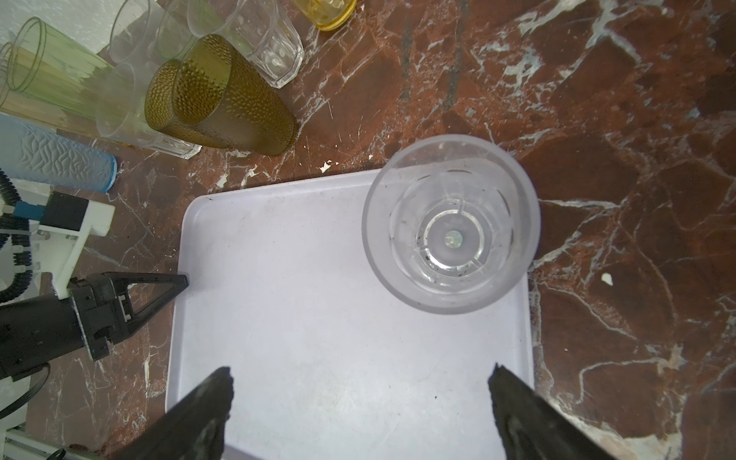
Question: To reach the marble at (596,87) starting at the amber tumbler at (228,104), which would be the wrong way to move in the image, right or left?
Answer: Left.

Question: Seen from the wrist camera, should the robot steer its gripper right or left to approach the amber tumbler at (228,104)?
Answer: Left.

